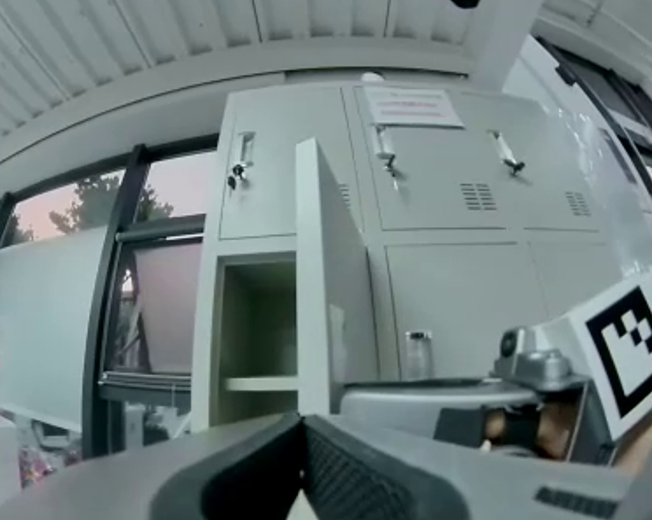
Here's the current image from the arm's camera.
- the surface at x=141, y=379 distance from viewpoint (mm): 965
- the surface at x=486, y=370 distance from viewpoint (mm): 360
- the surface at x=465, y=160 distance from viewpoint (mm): 520
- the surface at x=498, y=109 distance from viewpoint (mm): 599
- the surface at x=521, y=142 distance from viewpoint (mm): 553
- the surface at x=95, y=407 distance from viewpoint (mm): 872
